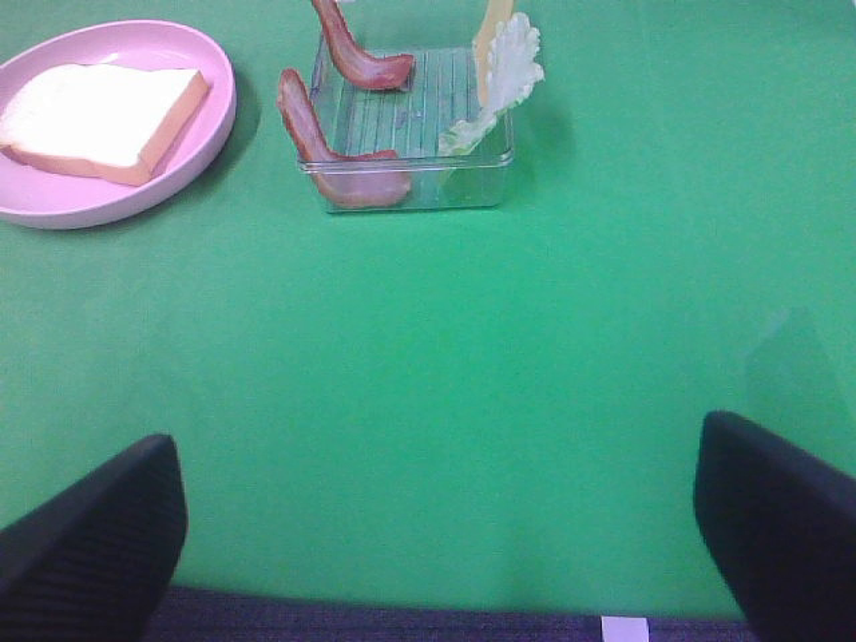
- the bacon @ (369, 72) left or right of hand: Left
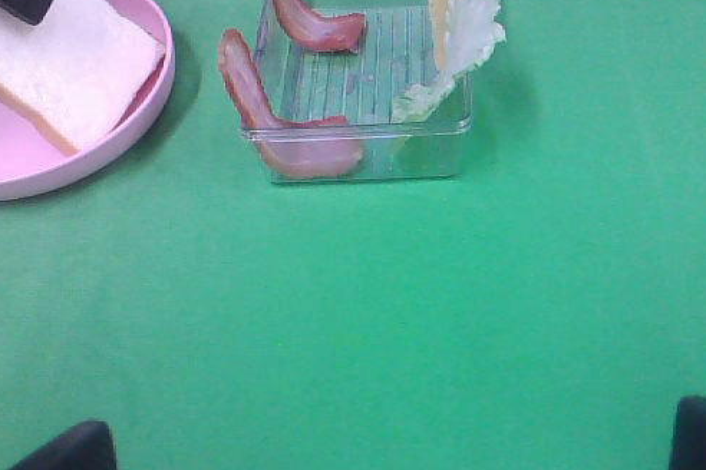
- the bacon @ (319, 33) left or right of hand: Left
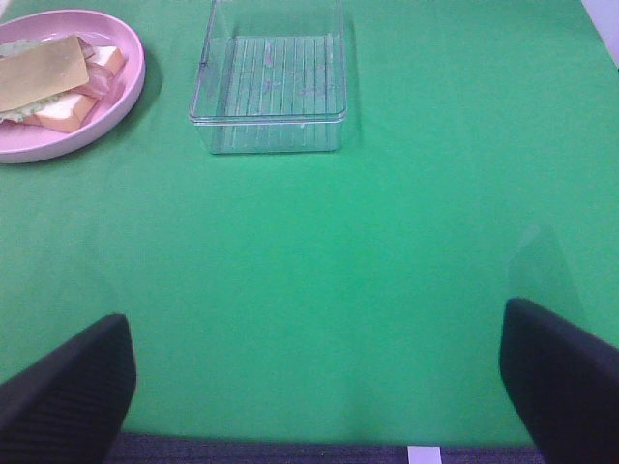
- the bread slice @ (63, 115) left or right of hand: Left
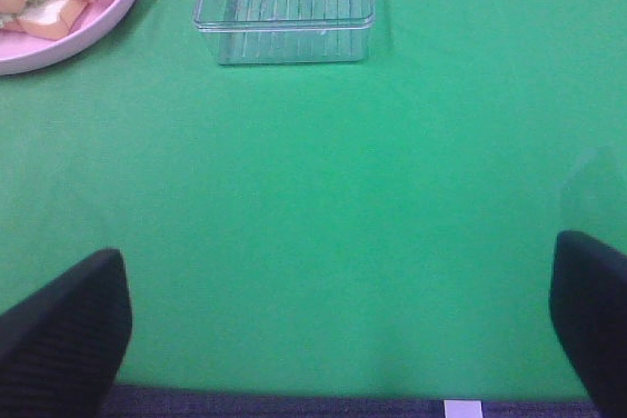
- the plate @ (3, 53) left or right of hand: Left
